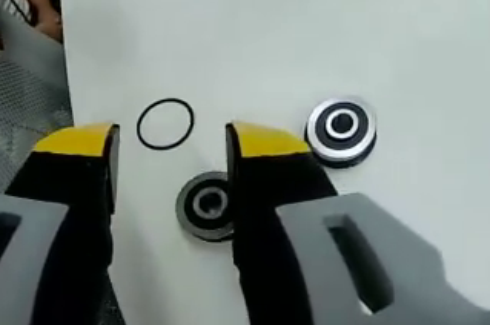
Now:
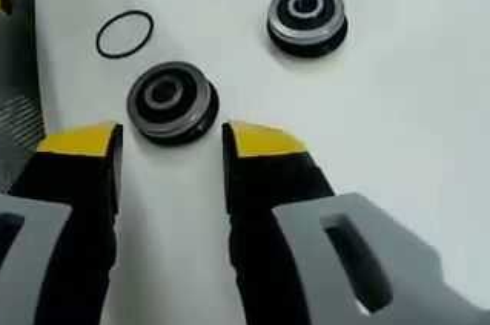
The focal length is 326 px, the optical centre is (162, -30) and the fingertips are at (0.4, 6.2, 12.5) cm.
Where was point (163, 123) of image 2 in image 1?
[210, 229]
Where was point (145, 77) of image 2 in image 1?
[192, 184]
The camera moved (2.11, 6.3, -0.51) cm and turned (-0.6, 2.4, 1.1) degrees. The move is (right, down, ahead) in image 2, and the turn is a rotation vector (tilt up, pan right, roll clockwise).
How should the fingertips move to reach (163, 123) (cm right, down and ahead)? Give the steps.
Match in image 1: (210, 229)
Lens distortion: too large to triangulate
Depth ≈ 13.4 cm
Right of the camera ≈ 0.0 cm
Down from the camera ≈ 6.8 cm
From the fingertips = (right, down, depth) - fingertips = (0.0, 6.8, 13.4) - (0.4, 6.2, 12.5) = (-0.4, 0.6, 0.9) cm
If I closed now, would that point be between the fingertips? maybe
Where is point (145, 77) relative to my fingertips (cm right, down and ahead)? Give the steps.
Match in image 1: (192, 184)
Lens distortion: too large to triangulate
Depth ≈ 15.9 cm
Right of the camera ≈ -0.9 cm
Down from the camera ≈ 5.4 cm
From the fingertips = (right, down, depth) - fingertips = (-0.9, 5.4, 15.9) - (0.4, 6.2, 12.5) = (-1.3, -0.8, 3.4) cm
If I closed now, would that point be between the fingertips? no
